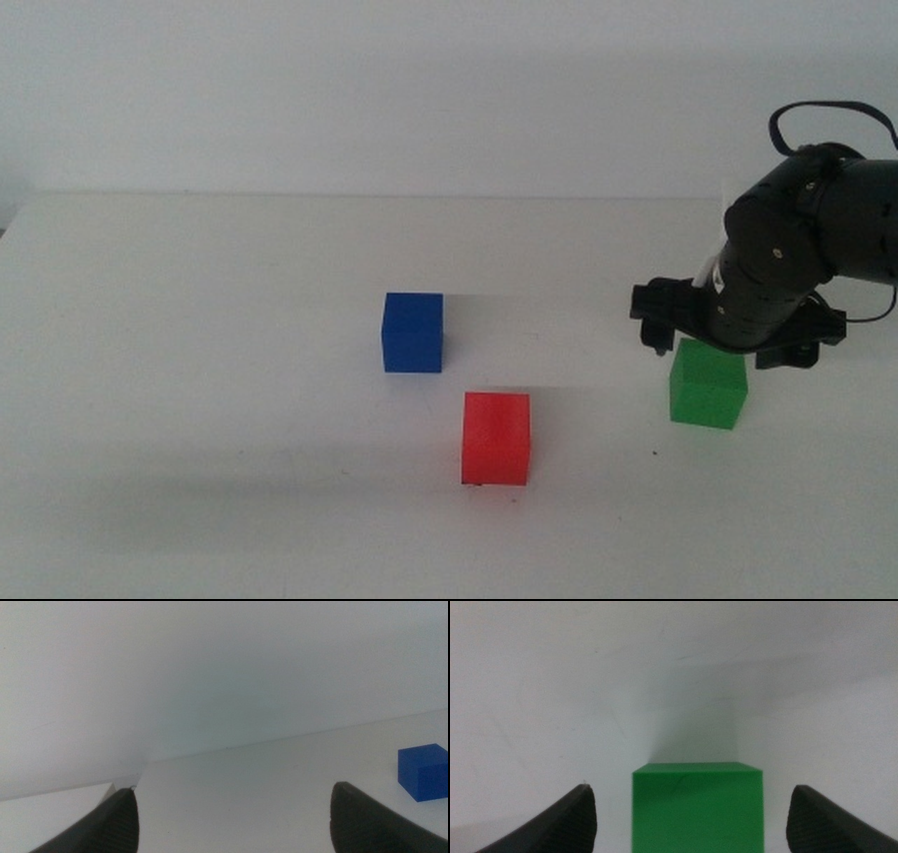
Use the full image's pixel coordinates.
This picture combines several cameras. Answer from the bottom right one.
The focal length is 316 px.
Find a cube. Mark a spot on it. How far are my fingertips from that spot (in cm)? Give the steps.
Where the fingertips would meet: pixel (689, 814), depth ~ 11.9 cm
Cube: pixel (696, 807), depth ~ 11.5 cm
Forward = object depth - fingertip depth = 11.5 - 11.9 = -0.4 cm
Right of the fingertips ~ 0.2 cm
Down from the fingertips ~ -0.4 cm
Total distance = sqrt(forward**2 + right**2 + down**2) = sqrt((-0.4)**2 + 0.2**2 + (-0.4)**2) = 0.6 cm
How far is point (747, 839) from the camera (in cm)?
11.6
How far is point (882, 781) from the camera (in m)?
0.16
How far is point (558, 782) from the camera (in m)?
0.16
